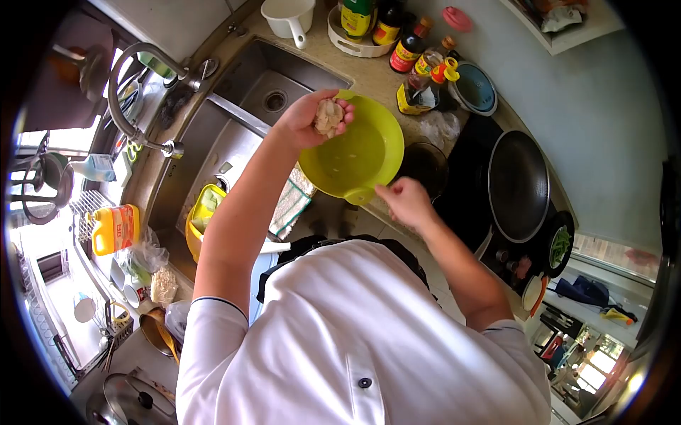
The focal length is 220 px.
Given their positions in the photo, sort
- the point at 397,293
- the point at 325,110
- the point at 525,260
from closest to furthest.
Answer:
the point at 397,293 < the point at 325,110 < the point at 525,260

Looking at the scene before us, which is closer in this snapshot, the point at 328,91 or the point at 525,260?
the point at 328,91

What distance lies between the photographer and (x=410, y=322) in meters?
0.218

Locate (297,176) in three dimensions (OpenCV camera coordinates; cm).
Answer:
(-12.2, -8.3, 54.7)

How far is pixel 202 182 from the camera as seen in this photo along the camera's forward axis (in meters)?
0.730

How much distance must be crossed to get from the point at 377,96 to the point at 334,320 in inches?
21.94

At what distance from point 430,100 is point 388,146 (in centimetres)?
19.1

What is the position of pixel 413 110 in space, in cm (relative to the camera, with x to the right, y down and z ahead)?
(17.9, -25.8, 50.5)

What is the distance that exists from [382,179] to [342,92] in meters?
0.222

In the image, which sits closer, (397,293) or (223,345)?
(223,345)

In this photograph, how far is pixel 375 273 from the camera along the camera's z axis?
11.82 inches

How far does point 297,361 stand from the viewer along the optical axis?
0.171 meters

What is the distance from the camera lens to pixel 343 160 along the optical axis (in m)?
0.528

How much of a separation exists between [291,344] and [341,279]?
0.126 metres

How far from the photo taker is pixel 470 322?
326 millimetres

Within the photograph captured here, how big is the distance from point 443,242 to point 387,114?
31.1 centimetres

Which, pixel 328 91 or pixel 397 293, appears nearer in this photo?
pixel 397 293

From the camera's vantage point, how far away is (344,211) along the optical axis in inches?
53.10

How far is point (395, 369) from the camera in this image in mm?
169

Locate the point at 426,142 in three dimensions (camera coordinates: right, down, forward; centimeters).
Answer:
(20.6, -16.9, 50.8)

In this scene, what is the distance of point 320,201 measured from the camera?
1362 millimetres

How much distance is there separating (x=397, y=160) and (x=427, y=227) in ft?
0.651

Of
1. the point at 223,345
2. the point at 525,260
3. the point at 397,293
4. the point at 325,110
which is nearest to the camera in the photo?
the point at 223,345
